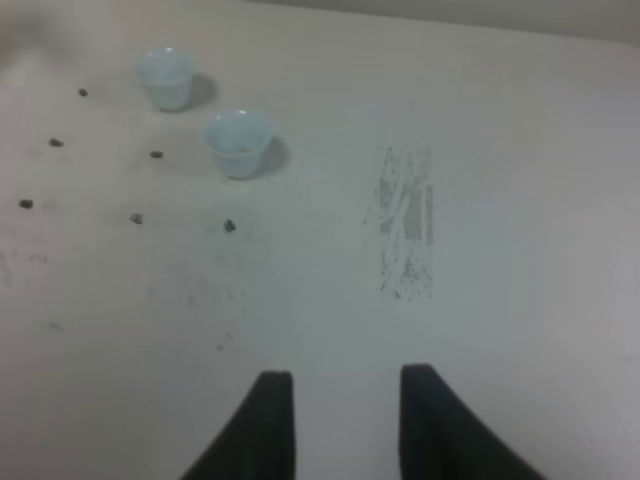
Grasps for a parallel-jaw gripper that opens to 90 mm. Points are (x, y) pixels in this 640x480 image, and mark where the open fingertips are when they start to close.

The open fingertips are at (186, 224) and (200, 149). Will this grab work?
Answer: No

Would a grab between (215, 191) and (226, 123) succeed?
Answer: Yes

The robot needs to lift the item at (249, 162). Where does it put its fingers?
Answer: [[192, 159], [285, 150]]

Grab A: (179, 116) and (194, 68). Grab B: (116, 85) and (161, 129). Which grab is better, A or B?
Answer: A

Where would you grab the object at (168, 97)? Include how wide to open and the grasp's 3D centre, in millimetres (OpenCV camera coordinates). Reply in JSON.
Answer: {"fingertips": [[126, 96], [208, 83]], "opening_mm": 80, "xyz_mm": [-151, -133, 503]}

